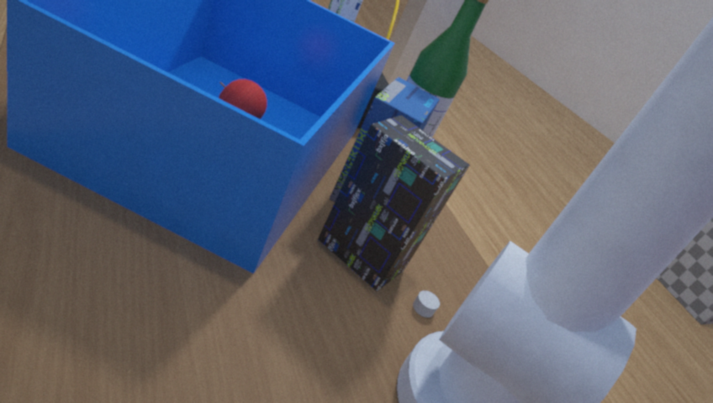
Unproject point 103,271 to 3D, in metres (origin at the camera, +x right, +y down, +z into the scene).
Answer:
(-0.236, 0.066, 0.482)

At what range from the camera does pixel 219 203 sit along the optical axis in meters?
0.52

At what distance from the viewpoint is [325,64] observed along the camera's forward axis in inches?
32.69

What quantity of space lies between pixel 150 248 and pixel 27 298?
0.12 m

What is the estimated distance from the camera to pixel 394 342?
55.3 cm

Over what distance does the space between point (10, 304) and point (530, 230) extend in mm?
2104

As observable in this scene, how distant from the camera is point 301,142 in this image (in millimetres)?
460

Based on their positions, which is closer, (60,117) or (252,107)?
(60,117)

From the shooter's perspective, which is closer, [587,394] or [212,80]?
[587,394]

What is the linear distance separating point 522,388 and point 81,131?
0.48 m

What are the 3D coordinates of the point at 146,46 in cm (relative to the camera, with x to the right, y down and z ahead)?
(-28.8, -21.3, 70.8)

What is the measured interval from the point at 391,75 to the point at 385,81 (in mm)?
1546

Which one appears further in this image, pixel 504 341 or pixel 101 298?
pixel 101 298

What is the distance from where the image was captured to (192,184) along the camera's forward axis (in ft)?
1.68

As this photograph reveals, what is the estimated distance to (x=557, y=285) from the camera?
0.39 meters

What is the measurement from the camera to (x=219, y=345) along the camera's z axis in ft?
1.53

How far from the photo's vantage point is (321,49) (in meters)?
0.82
